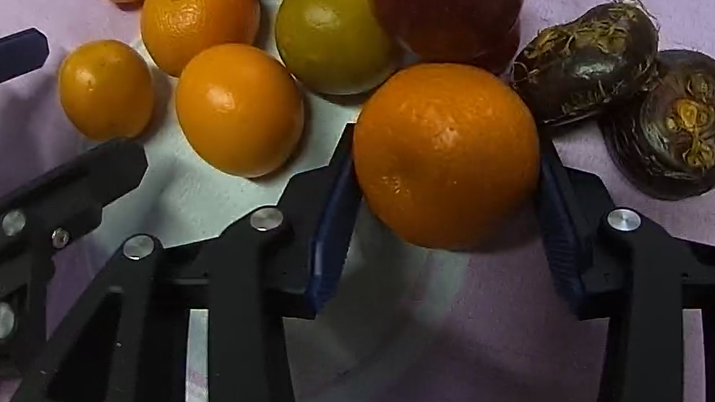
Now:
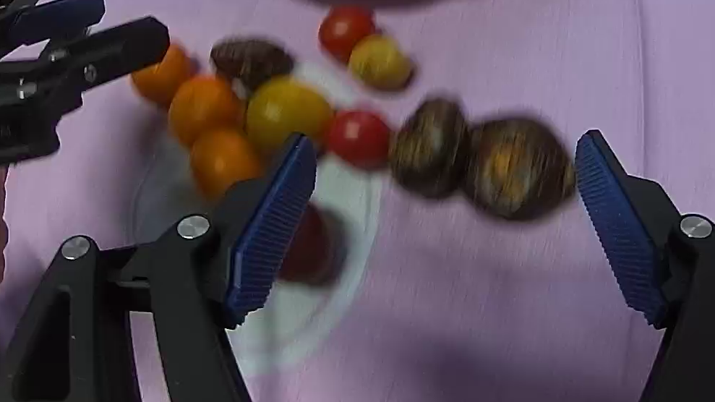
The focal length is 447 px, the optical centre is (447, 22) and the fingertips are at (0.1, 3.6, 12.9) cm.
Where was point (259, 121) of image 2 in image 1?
[298, 27]
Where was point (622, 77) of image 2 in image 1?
out of view
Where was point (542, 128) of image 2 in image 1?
out of view
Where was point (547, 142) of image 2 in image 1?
out of view
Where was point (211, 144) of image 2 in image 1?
[215, 68]
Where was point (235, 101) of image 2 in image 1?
out of view
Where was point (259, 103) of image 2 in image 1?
[296, 2]
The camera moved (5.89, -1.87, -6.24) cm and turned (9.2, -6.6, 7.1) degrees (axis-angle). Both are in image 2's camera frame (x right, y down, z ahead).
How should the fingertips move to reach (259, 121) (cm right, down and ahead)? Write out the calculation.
In image 1: (298, 27)
Lens distortion: too large to triangulate
Depth ≈ 18.0 cm
Right of the camera ≈ -8.2 cm
Down from the camera ≈ 4.3 cm
Offset = (right, down, depth) - fingertips = (-8.2, 4.3, 18.0) - (0.1, 3.6, 12.9) = (-8.3, 0.7, 5.1) cm
Would the fingertips close on that exact spot? no
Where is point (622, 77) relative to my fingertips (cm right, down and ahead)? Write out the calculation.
In image 1: out of view, so can't triangulate
Depth ≈ 19.0 cm
Right of the camera ≈ 7.9 cm
Down from the camera ≈ 2.5 cm
Offset = (right, down, depth) - fingertips = (7.9, 2.5, 19.0) - (0.1, 3.6, 12.9) = (7.8, -1.1, 6.1) cm
Would the fingertips close on that exact spot? no
